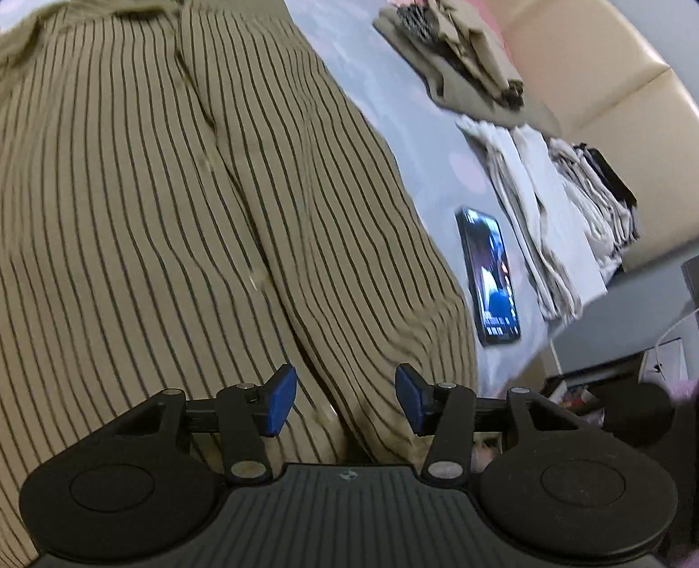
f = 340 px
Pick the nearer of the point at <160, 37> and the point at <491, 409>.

Should be the point at <491, 409>.

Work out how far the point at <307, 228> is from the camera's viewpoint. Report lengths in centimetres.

Around 23.7 cm.

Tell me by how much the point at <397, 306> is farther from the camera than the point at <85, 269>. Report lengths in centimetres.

Approximately 10.7 cm.

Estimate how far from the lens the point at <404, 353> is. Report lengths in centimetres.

Estimated at 23.9 cm.

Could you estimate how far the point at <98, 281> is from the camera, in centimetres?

I'd say 15.0 cm.

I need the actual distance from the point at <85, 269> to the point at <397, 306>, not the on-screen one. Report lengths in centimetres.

Somewhere around 21.6 cm.

